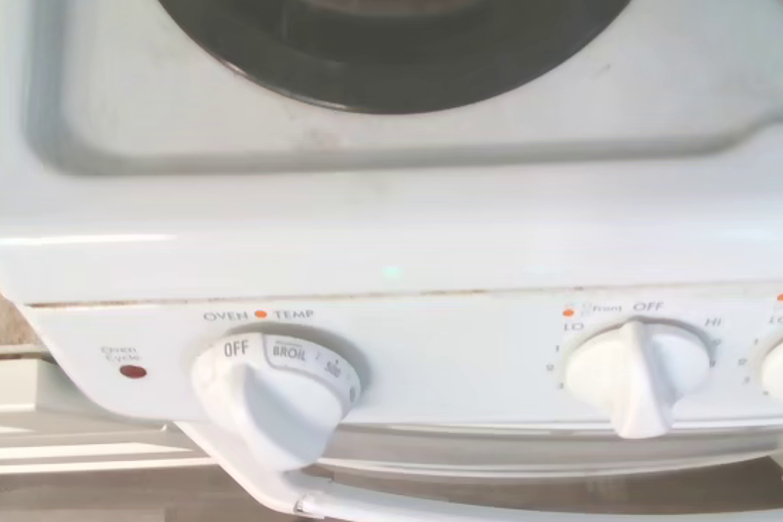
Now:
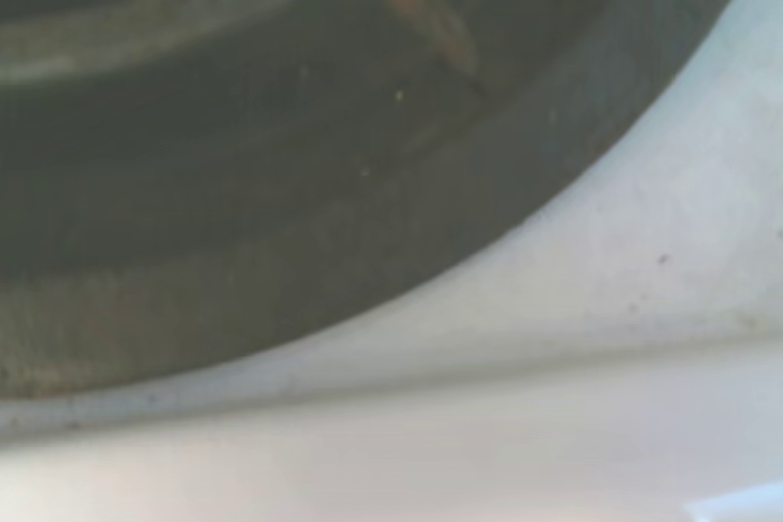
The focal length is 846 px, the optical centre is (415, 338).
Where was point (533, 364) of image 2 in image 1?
out of view
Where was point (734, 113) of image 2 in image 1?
out of view
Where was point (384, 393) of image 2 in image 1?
out of view
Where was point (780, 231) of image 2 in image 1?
out of view
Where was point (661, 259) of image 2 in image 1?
out of view
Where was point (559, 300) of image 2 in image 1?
out of view
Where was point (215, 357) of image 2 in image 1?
out of view
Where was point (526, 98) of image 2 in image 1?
out of view
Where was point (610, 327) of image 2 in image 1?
out of view
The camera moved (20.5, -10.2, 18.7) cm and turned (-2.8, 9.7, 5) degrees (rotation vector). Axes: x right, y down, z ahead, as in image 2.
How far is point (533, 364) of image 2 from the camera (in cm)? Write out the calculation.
Same point in image 1: out of view, so can't triangulate
Estimated depth ≈ 11.4 cm
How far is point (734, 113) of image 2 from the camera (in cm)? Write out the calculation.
Same point in image 1: out of view, so can't triangulate
Estimated depth ≈ 12.4 cm
